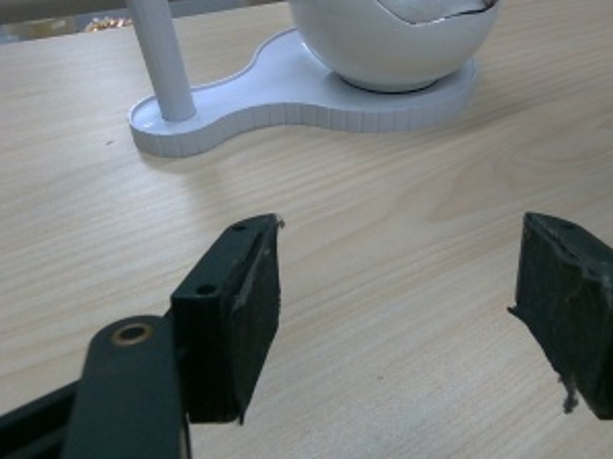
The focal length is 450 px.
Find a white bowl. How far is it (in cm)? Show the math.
Position in the image: (390, 54)
Edges: (296, 23), (479, 43)
Span in the image = sqrt((479 - 296)^2 + (43 - 23)^2) = 184 px
Physical span: about 11.2 cm
Distance = focal length * physical span / span in the image = 450 * 11.2 / 184 = 27.4 cm
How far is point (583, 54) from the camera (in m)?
0.394
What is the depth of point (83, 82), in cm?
32.7
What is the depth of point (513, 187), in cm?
24.8
